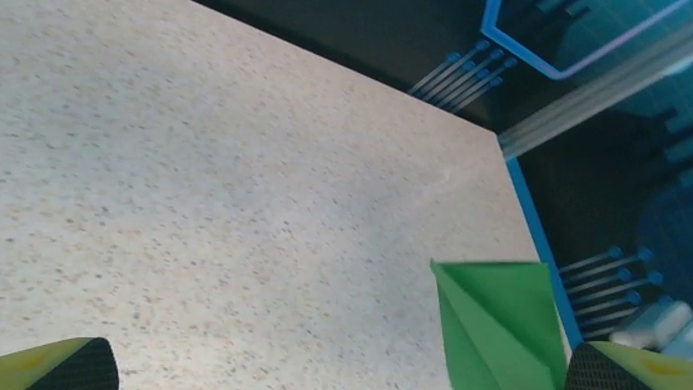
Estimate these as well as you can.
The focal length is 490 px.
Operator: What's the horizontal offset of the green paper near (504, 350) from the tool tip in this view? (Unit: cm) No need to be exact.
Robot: right by 10
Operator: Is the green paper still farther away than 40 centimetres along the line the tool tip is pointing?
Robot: no
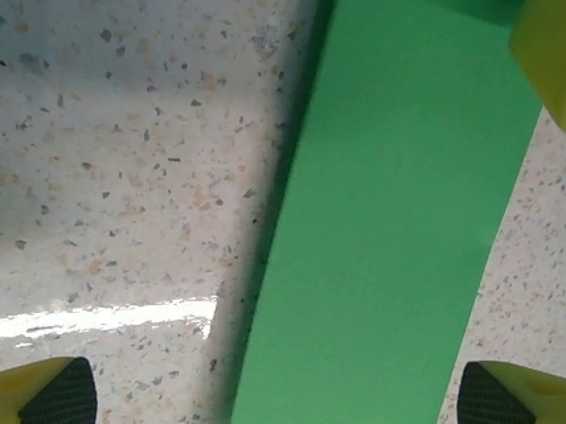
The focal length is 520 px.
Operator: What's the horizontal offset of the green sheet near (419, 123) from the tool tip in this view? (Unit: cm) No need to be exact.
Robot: right by 4
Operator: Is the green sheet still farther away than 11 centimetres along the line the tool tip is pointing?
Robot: no
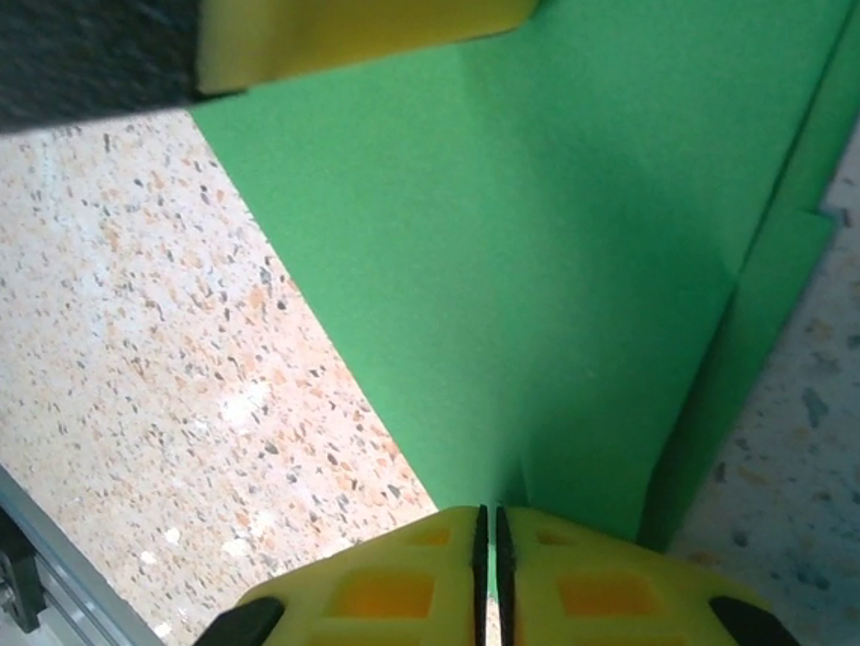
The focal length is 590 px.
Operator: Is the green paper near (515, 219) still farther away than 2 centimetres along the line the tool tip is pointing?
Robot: no
